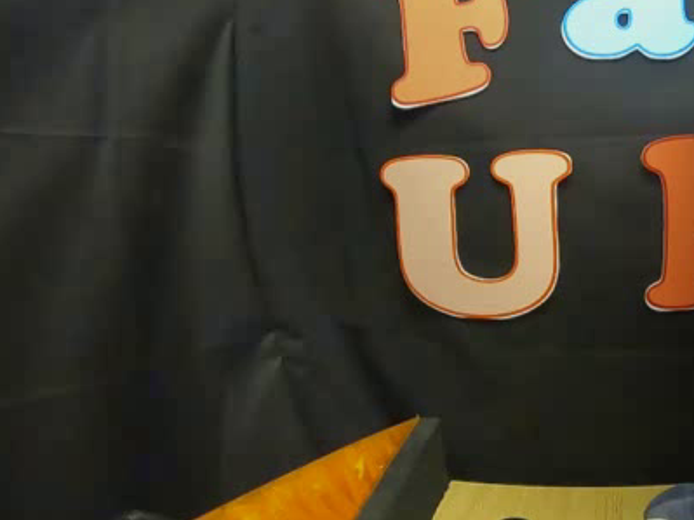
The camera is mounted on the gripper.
From where the camera stands, is the surface at (599, 185) or the surface at (331, 477) closer?
(A) the surface at (599, 185)
(B) the surface at (331, 477)
B
If I'm looking through this camera, how far away is the surface at (213, 420)?
(A) 263 mm
(B) 507 mm
(C) 1892 mm
(D) 980 mm
D
How much more remote from the camera is the surface at (153, 63) than the surface at (670, 336)?
(A) 133 mm
(B) 40 mm
(C) 243 mm
(D) 72 mm
A
Calculate the distance from the surface at (597, 468) to the surface at (670, 336).
(A) 160 mm
(B) 340 mm
(C) 722 mm
(D) 75 mm
B
